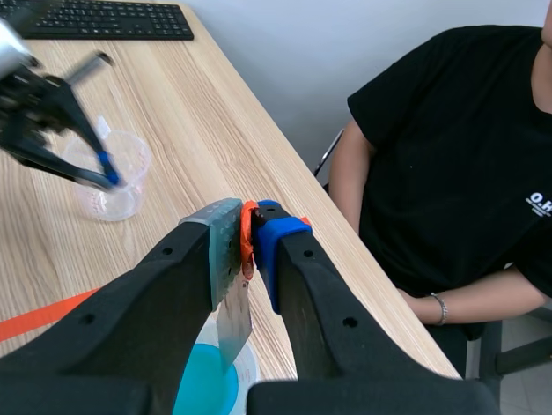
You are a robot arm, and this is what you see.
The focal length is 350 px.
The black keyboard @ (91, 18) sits 665 mm from the camera.
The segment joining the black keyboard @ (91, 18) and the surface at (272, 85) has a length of 446 mm.
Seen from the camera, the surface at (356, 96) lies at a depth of 723 mm.
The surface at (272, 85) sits 939 mm from the camera.
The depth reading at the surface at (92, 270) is 404 mm.
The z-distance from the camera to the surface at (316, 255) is 90 mm.
